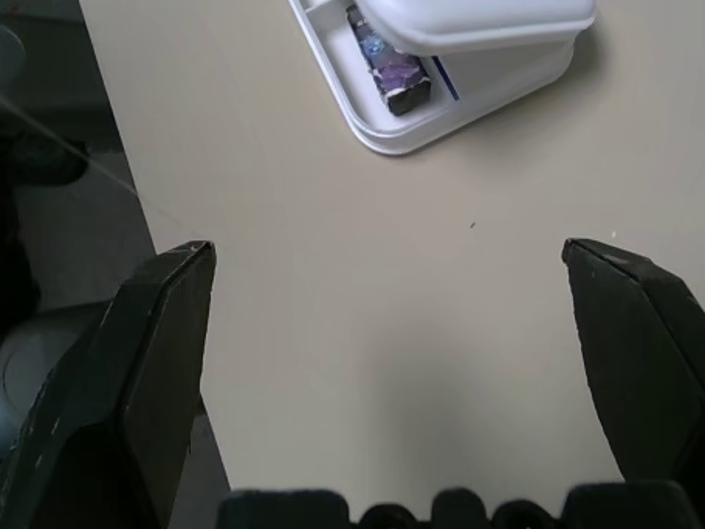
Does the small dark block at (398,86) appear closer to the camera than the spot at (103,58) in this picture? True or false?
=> true
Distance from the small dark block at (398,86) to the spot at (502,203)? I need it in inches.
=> About 2.1 inches apart.
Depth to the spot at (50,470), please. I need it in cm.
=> The spot at (50,470) sits about 7.0 centimeters away.
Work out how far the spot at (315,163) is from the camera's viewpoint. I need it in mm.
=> The depth is 225 millimeters.
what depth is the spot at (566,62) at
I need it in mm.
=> 210 millimeters.
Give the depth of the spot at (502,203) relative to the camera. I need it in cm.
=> Around 21.0 centimeters.
